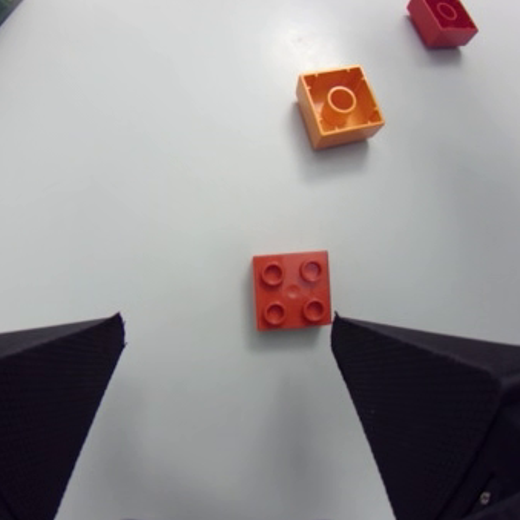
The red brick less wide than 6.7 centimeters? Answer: yep
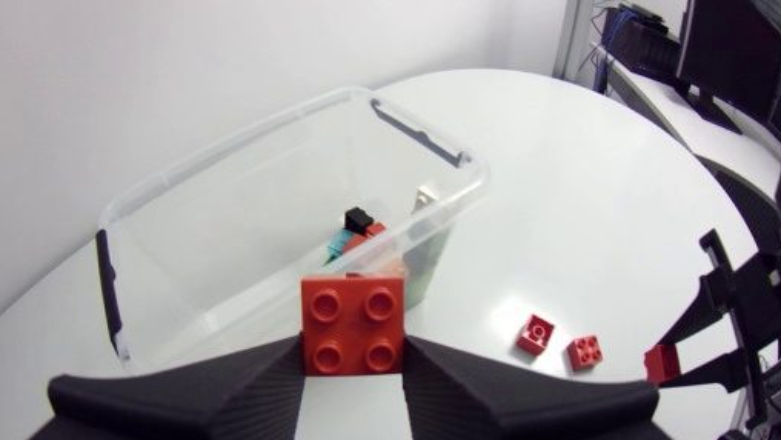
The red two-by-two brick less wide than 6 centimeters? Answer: yep
